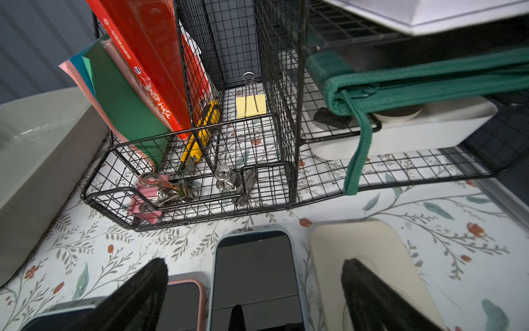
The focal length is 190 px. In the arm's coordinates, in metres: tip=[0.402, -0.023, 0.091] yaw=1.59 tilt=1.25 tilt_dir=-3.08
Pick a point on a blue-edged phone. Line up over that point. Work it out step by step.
Blue-edged phone: pixel (254, 275)
Spot straight below the gripper: (270, 301)
Offset right in the image ≈ -0.012 m
Offset up in the image ≈ 0.018 m
Image right, in the arm's axes = (cos(yaw), sin(yaw)) = (cos(1.59), sin(1.59)) = (-0.019, 1.000)
Image up, in the arm's axes = (-sin(yaw), cos(yaw)) = (-1.000, -0.019)
Move = offset right × image right + offset up × image up = -0.012 × (-0.019, 1.000) + 0.018 × (-1.000, -0.019) = (-0.018, -0.012) m
Target = tip + move = (0.402, -0.023) + (-0.018, -0.012) = (0.384, -0.035) m
Distance to move = √((-0.018)² + (-0.012)²) = 0.022 m
Lined up before the move (within 0.02 m)? 0.022 ≥ 0.02, so no
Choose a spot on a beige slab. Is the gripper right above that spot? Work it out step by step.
Beige slab: pixel (366, 246)
Spot straight below the gripper: (270, 301)
Offset right in the image ≈ 0.089 m
Offset up in the image ≈ 0.038 m
Image right, in the arm's axes = (cos(yaw), sin(yaw)) = (cos(1.59), sin(1.59)) = (-0.019, 1.000)
Image up, in the arm's axes = (-sin(yaw), cos(yaw)) = (-1.000, -0.019)
Move = offset right × image right + offset up × image up = 0.089 × (-0.019, 1.000) + 0.038 × (-1.000, -0.019) = (-0.040, 0.088) m
Target = tip + move = (0.402, -0.023) + (-0.040, 0.088) = (0.362, 0.065) m
Distance to move = √((-0.040)² + 0.088²) = 0.097 m
Lined up (within 0.02 m)? 0.097 ≥ 0.02, so no
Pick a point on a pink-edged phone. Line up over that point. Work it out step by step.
Pink-edged phone: pixel (183, 303)
Spot straight below the gripper: (270, 301)
Offset right in the image ≈ -0.071 m
Offset up in the image ≈ -0.001 m
Image right, in the arm's axes = (cos(yaw), sin(yaw)) = (cos(1.59), sin(1.59)) = (-0.019, 1.000)
Image up, in the arm's axes = (-sin(yaw), cos(yaw)) = (-1.000, -0.019)
Move = offset right × image right + offset up × image up = -0.071 × (-0.019, 1.000) + (-0.001) × (-1.000, -0.019) = (0.002, -0.071) m
Target = tip + move = (0.402, -0.023) + (0.002, -0.071) = (0.404, -0.094) m
Distance to move = √(0.002² + (-0.071)²) = 0.071 m
Lined up before the move (within 0.02 m)? 0.071 ≥ 0.02, so no
